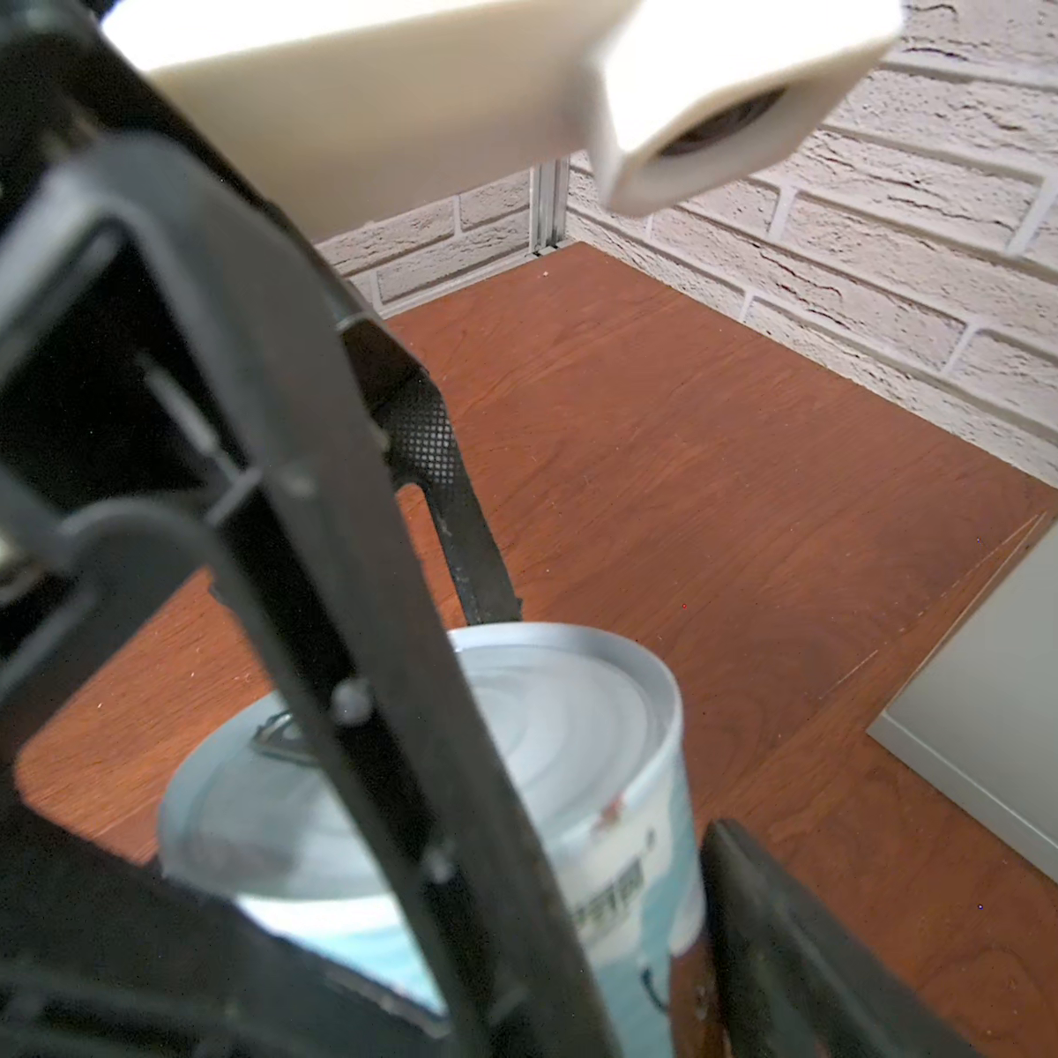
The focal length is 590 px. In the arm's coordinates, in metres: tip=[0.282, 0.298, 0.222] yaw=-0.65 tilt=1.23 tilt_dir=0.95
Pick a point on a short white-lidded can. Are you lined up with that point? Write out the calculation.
Short white-lidded can: at (622, 824)
Where the gripper would land if it went straight down: (493, 1018)
Offset right in the image ≈ 0.022 m
Offset up in the image ≈ -0.009 m (measured in the arm's xy plane; from this camera angle, the point appears above the landing spot)
Image right, in the arm's axes = (cos(yaw), sin(yaw)) = (cos(-0.65), sin(-0.65)) = (0.796, -0.605)
Image up, in the arm's axes = (-sin(yaw), cos(yaw)) = (0.605, 0.796)
Move = offset right × image right + offset up × image up = 0.022 × (0.796, -0.605) + (-0.009) × (0.605, 0.796) = (0.012, -0.020) m
Target = tip + move = (0.282, 0.298) + (0.012, -0.020) = (0.294, 0.278) m
Length of the move = √(0.012² + (-0.020)²) = 0.023 m
Lined up (within 0.02 m)? 0.023 ≥ 0.02, so no
